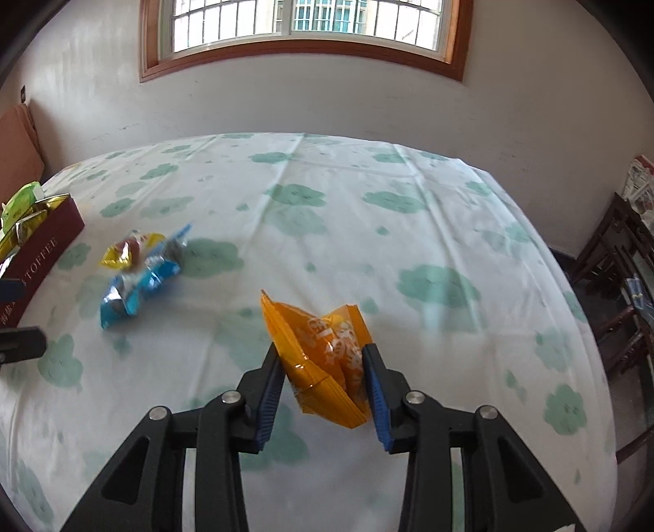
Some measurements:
### Estimate how far from the lens pixel (x=339, y=290) is. (Unit: millimetres)
167 mm

### Estimate how far from the lens pixel (x=303, y=96) is. (Unit: millimetres)
844 mm

### Estimate how far from the lens pixel (x=512, y=320) is. (Unit: millimetres)
156 mm

### Estimate how far from the lens pixel (x=320, y=246) is. (Unit: millimetres)
195 mm

### Estimate how far from the lens pixel (x=198, y=93) is. (Unit: millimetres)
818 mm

